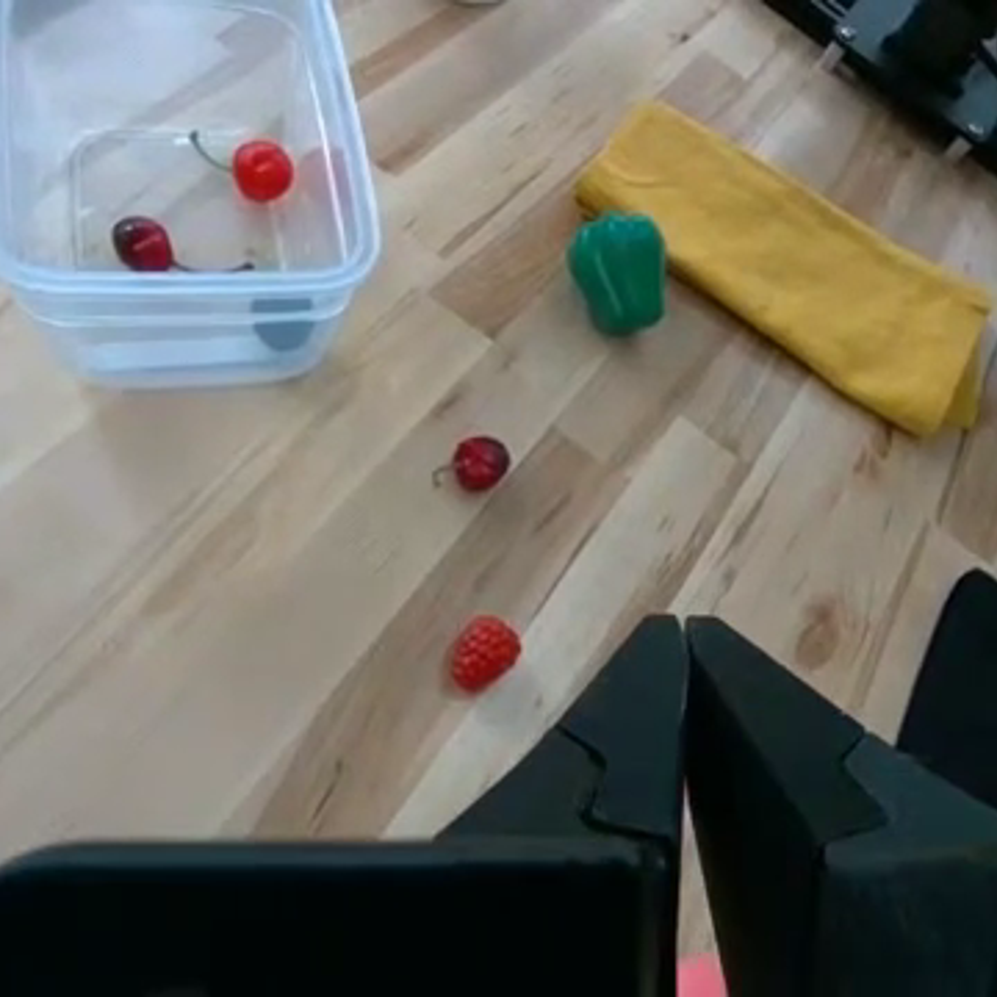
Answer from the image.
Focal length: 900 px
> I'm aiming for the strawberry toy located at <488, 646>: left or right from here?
left
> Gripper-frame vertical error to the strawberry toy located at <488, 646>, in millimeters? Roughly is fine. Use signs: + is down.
104
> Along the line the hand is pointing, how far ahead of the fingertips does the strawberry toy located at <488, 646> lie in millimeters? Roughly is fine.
194
